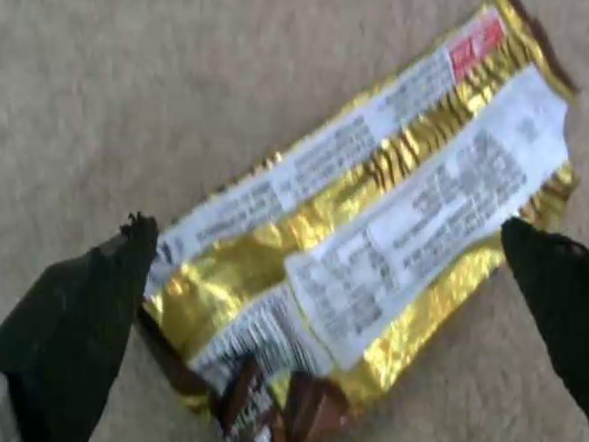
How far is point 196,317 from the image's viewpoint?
0.12 metres

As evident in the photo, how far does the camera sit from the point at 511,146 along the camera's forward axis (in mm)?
156

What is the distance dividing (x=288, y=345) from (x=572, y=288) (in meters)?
0.07

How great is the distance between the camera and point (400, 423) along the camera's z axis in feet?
0.44

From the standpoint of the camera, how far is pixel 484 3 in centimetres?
18.7

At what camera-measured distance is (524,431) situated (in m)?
0.14

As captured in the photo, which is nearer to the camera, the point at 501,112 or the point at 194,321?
the point at 194,321

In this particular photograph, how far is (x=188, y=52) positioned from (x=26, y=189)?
2.55 inches

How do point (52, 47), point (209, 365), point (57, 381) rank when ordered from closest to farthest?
point (57, 381), point (209, 365), point (52, 47)

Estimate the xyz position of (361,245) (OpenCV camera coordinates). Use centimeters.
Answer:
(2.1, 0.6, 13.3)

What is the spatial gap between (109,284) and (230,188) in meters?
0.05

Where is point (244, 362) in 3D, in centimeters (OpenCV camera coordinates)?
(-1.4, 2.9, 11.5)

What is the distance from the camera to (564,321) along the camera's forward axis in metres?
0.10

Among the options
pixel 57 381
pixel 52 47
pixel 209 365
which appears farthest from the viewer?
pixel 52 47

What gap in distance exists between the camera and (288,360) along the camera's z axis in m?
0.12

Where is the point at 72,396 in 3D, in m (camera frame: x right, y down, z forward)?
(-0.041, 0.025, 0.079)

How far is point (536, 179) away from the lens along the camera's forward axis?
153 mm

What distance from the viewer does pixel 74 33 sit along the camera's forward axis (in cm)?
15.0

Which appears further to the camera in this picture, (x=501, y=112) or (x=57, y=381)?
(x=501, y=112)

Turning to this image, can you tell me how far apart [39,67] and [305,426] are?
125 millimetres

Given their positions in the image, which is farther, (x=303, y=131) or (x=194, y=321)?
(x=303, y=131)

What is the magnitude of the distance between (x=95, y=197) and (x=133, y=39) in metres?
0.04

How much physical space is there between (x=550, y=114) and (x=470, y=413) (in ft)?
0.30
